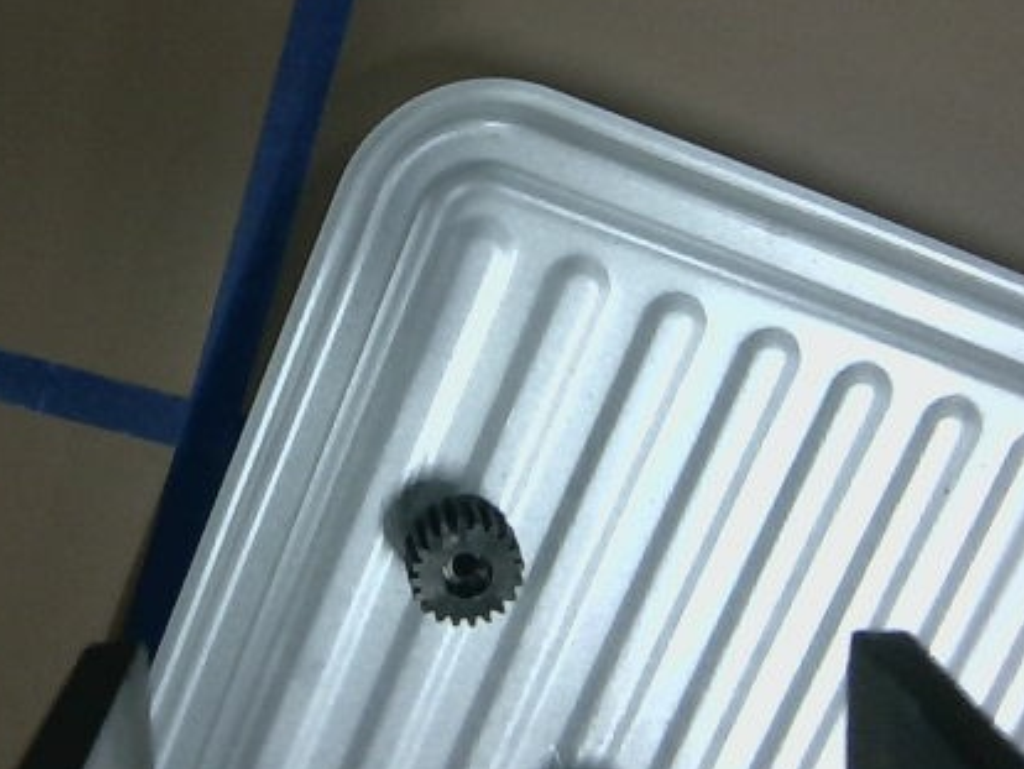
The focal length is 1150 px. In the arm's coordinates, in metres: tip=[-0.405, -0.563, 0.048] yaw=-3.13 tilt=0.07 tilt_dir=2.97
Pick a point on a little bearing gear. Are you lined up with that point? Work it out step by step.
Little bearing gear: pixel (463, 557)
Going straight down, the gripper lands at: (454, 534)
Offset right in the picture ≈ 0.002 m
Offset up in the picture ≈ -0.006 m
Picture right, in the arm's axes = (cos(yaw), sin(yaw)) = (cos(-3.13), sin(-3.13)) = (-1.000, -0.012)
Picture up, in the arm's axes = (-sin(yaw), cos(yaw)) = (0.012, -1.000)
Move = offset right × picture right + offset up × picture up = 0.002 × (-1.000, -0.012) + (-0.006) × (0.012, -1.000) = (-0.002, 0.006) m
Target = tip + move = (-0.405, -0.563) + (-0.002, 0.006) = (-0.407, -0.557) m
Distance to move = √((-0.002)² + 0.006²) = 0.006 m
Lined up (within 0.02 m)? 0.006 < 0.02, so yes
